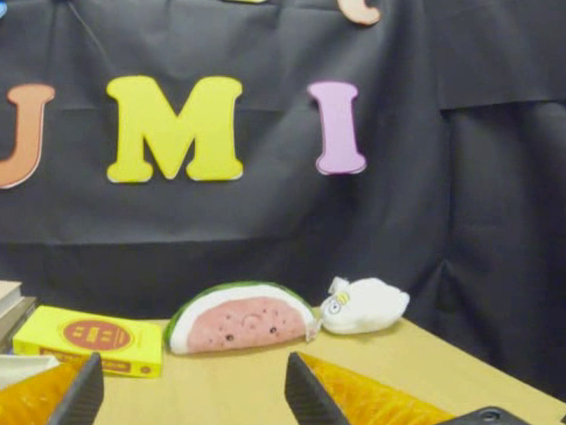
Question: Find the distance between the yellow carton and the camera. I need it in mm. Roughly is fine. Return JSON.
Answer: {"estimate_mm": 566}

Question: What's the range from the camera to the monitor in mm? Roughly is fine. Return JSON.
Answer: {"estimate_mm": null}

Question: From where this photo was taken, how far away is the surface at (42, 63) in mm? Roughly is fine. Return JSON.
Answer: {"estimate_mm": 790}

